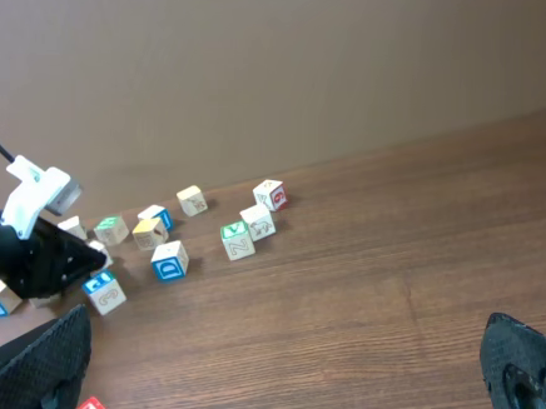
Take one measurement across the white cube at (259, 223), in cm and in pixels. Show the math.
Physical span ≈ 3.9 cm
Opposite edges: (252, 206), (265, 236)
Apparent span = √((265 - 252)² + (236 - 206)²) = 33 px
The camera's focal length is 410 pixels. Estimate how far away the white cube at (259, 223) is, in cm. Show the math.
Depth = focal length × physical span / apparent span = 410 × 3.9 / 33 = 48.5 cm
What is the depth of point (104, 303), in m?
0.43
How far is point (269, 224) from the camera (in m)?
0.48
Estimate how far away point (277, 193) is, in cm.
53.1
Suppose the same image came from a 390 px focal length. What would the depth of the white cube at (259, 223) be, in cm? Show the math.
Depth = focal length × physical span / apparent span = 390 × 3.9 / 33 = 46.1 cm
